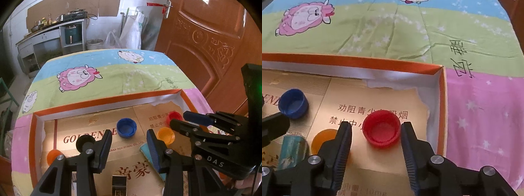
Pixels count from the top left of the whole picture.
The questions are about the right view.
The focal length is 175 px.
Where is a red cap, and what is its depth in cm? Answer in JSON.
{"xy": [381, 128], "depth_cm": 14.1}
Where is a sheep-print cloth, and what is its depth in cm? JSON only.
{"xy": [395, 24], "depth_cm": 23.3}
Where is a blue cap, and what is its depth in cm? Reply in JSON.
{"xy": [293, 104], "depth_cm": 16.3}
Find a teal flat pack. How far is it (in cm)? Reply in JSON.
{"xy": [292, 151], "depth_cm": 12.2}
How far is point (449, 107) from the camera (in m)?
0.155
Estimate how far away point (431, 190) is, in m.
0.065
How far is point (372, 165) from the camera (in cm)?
12.6
